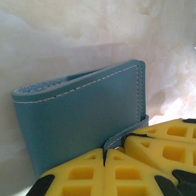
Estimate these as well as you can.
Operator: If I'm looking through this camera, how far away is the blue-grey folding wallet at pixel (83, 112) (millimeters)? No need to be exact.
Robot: 79
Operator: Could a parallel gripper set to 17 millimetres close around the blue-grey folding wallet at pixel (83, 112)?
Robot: No.
